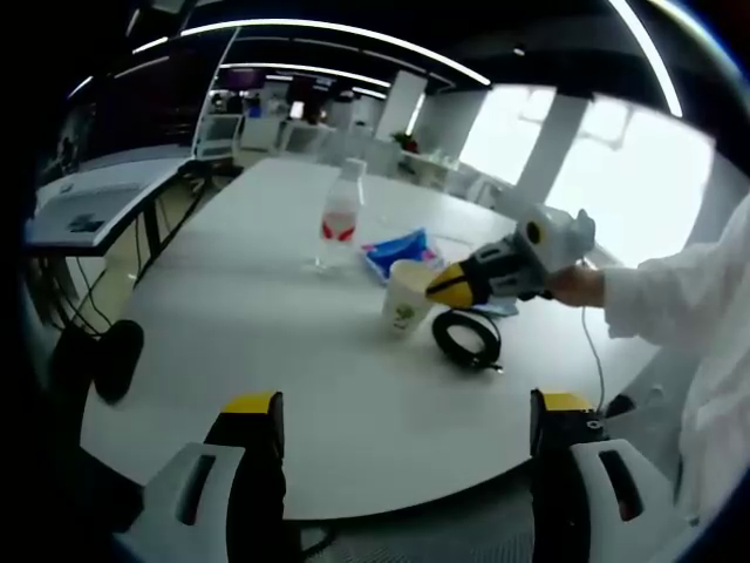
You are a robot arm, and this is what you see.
Prompt: What's the end-to-end length of the cup at pixel x=407, y=305 in centimeters? Just the number.
Response: 9.6

Prompt: For this image, determine the depth of the cup at pixel x=407, y=305. (in centimeters) Just the number.
Response: 29.5

Prompt: How wide do my fingers need to spread to hold the cup at pixel x=407, y=305 in centimeters? Just the number.
Response: 5.5

